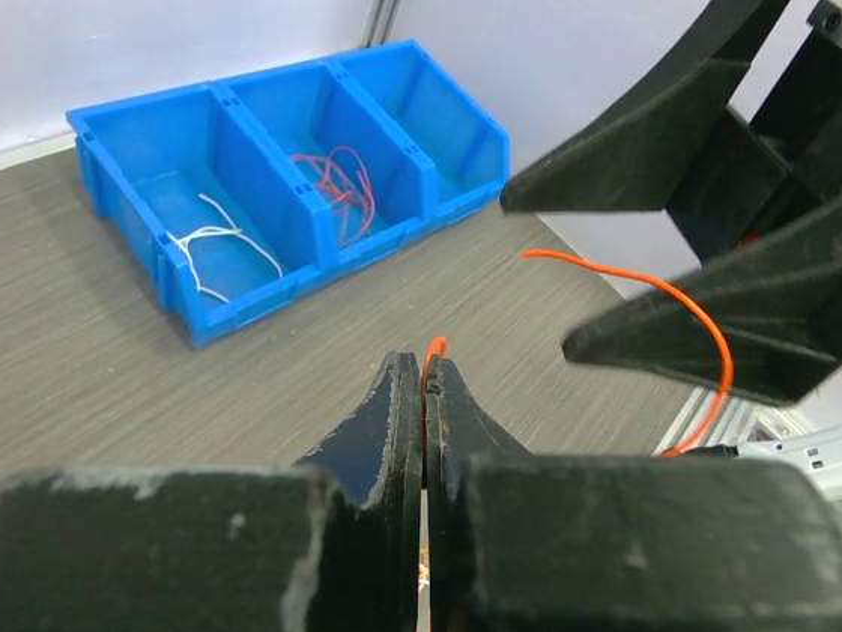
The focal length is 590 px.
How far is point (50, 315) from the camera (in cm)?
54.6
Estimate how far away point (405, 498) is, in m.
0.067
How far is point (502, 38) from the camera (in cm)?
83.5
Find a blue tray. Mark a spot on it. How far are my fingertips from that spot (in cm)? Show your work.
Where the fingertips would meet: at (421, 364), depth ≈ 14.9 cm
Blue tray: at (178, 161), depth ≈ 66.9 cm
Ahead = object depth − fingertip depth = 66.9 − 14.9 = 52.0 cm
Right of the fingertips ≈ -28.9 cm
Down from the fingertips ≈ -16.7 cm
Total distance = √(ahead² + right² + down²) = √(52.0² + (-28.9)² + (-16.7)²) = 61.8 cm
